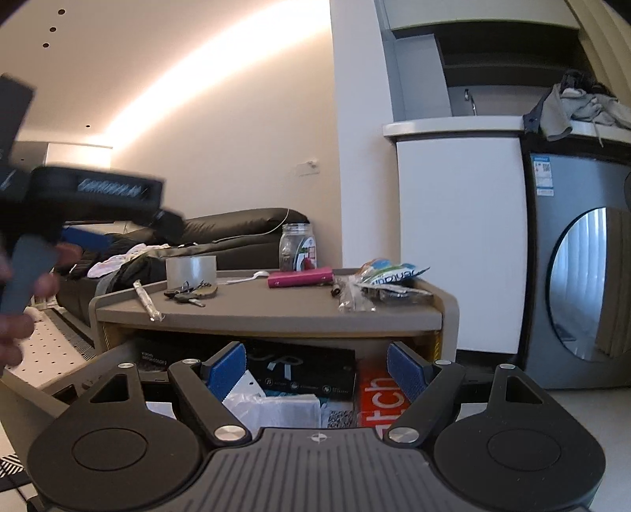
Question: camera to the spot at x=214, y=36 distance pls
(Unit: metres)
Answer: I'd say 1.960 m.

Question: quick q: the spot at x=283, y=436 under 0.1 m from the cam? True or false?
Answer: True

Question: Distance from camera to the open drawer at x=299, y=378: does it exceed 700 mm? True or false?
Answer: False

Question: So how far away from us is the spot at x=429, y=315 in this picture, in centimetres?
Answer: The camera is 26.4 cm from the spot at x=429, y=315.

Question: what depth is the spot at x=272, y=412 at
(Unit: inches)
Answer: About 7.4 in from the camera.

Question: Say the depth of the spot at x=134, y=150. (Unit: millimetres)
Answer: 2979 mm.

